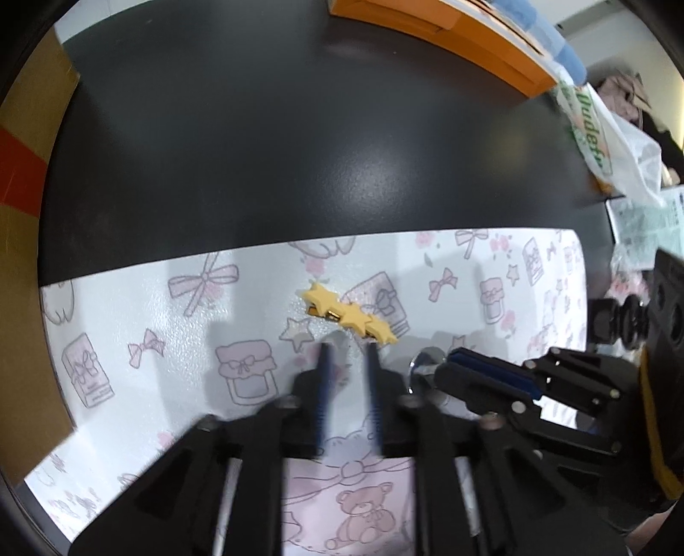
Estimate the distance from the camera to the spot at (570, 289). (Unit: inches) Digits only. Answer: 10.1
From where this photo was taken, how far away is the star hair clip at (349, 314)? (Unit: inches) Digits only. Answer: 5.6
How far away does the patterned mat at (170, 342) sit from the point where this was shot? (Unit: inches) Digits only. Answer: 4.6
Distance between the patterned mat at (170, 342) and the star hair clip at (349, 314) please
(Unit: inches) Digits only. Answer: 4.0
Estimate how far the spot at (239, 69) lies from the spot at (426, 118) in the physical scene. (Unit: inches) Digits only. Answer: 6.0
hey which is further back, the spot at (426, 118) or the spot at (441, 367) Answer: spot at (426, 118)
